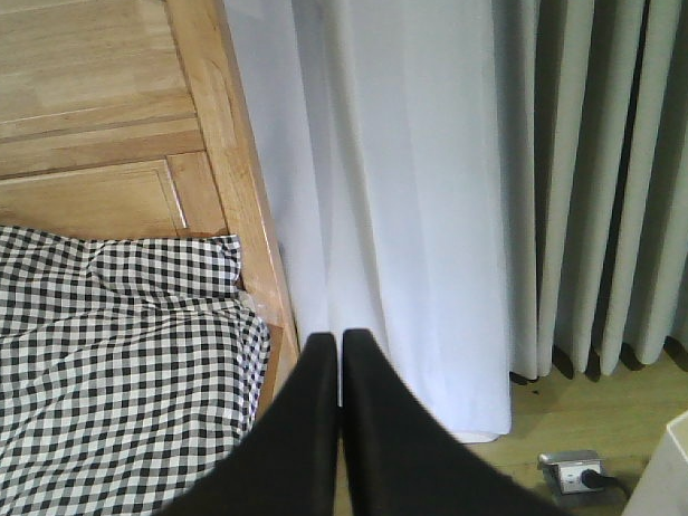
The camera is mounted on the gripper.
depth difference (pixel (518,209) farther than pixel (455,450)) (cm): 101.6
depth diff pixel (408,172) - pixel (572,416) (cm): -32.2
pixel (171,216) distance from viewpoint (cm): 90.1
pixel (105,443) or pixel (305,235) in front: pixel (105,443)
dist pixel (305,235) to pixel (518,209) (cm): 42.3
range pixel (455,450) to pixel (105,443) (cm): 69.9
